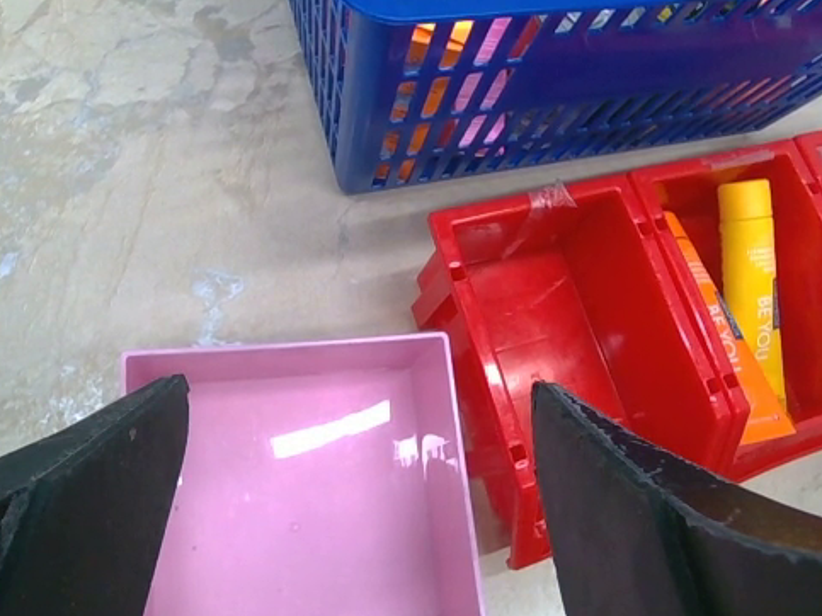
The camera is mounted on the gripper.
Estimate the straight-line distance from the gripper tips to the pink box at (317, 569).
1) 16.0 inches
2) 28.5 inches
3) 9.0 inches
3
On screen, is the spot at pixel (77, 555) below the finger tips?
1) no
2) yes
2
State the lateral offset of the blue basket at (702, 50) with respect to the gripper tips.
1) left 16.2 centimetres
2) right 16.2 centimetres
2
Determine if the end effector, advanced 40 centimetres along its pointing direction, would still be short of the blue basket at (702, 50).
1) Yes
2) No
2
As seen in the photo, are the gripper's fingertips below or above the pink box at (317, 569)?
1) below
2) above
2
